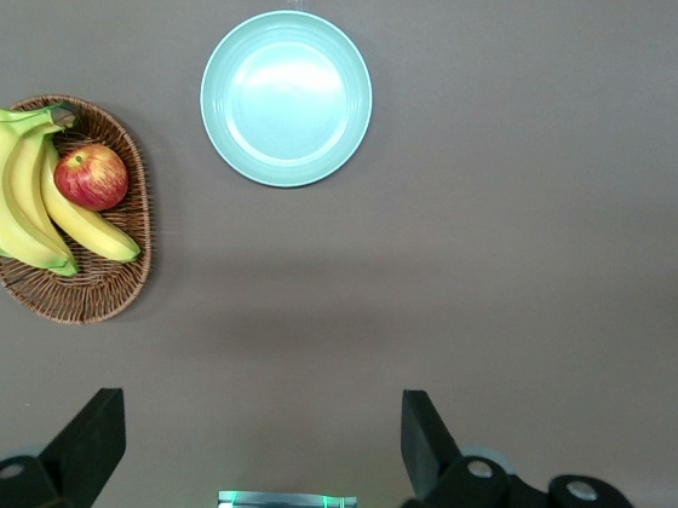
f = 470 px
- The gripper should point straight at the plate at <286, 84>. How far must it move in each in-plane direction?
- Move the gripper 0.0 inches to the right and 7.5 inches up.
- What distance is the plate at <286, 84> from the camera at?
- 21.8 inches or so.
